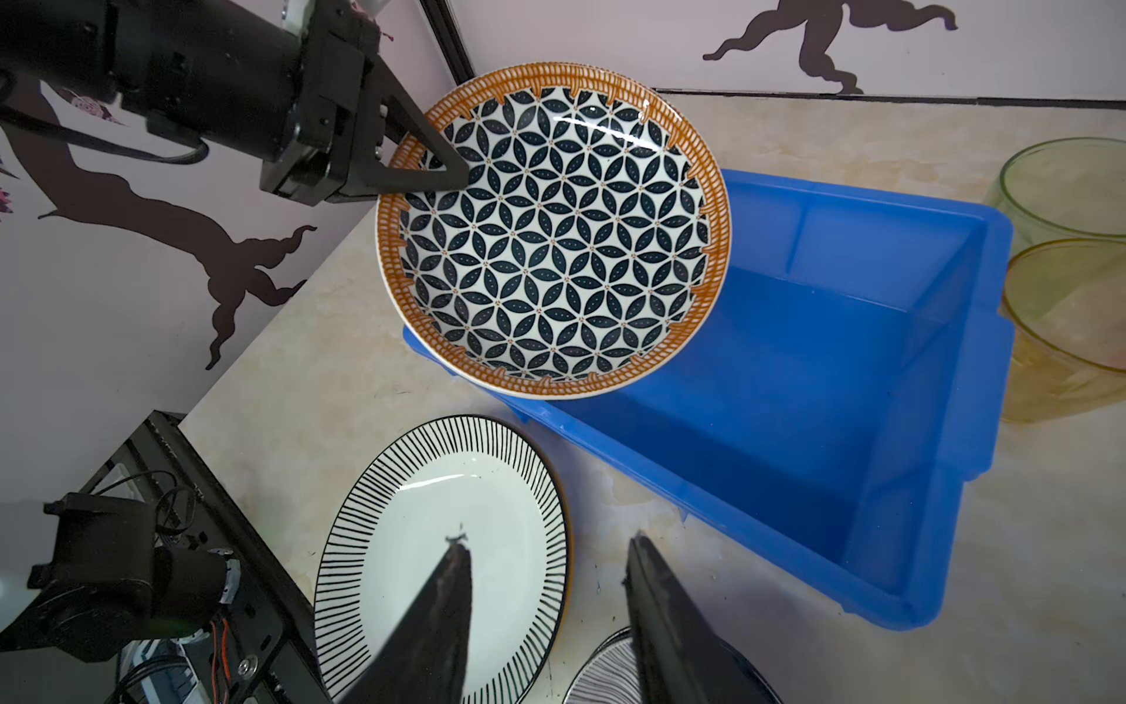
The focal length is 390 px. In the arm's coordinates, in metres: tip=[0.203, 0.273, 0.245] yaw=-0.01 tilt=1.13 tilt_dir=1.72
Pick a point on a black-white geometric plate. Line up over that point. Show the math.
Black-white geometric plate: at (459, 477)
Where the gripper would land: (647, 613)
Gap right in the picture ≈ -0.152 m
Gap up in the picture ≈ 0.100 m
Picture right, in the arm's axes = (cos(yaw), sin(yaw)) = (cos(-0.01), sin(-0.01)) = (1.000, -0.010)
Picture up, in the arm's axes = (-sin(yaw), cos(yaw)) = (0.010, 1.000)
Move = gap right × picture right + gap up × picture up = -0.152 × (1.000, -0.010) + 0.100 × (0.010, 1.000) = (-0.151, 0.102) m
Target = tip + move = (0.203, 0.273) + (-0.151, 0.102) = (0.052, 0.375) m
Length of the move = √((-0.151)² + 0.102²) = 0.182 m
Lined up already (within 0.02 m)? 0.182 ≥ 0.02, so no
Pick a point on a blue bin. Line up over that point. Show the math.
Blue bin: at (815, 426)
Where the gripper would land: (647, 613)
Gap right in the picture ≈ 0.143 m
Gap up in the picture ≈ 0.106 m
Picture right, in the arm's axes = (cos(yaw), sin(yaw)) = (cos(-0.01), sin(-0.01)) = (1.000, -0.010)
Picture up, in the arm's axes = (-sin(yaw), cos(yaw)) = (0.010, 1.000)
Move = gap right × picture right + gap up × picture up = 0.143 × (1.000, -0.010) + 0.106 × (0.010, 1.000) = (0.144, 0.105) m
Target = tip + move = (0.203, 0.273) + (0.144, 0.105) = (0.347, 0.378) m
Length of the move = √(0.144² + 0.105²) = 0.178 m
Lined up already (within 0.02 m)? 0.178 ≥ 0.02, so no
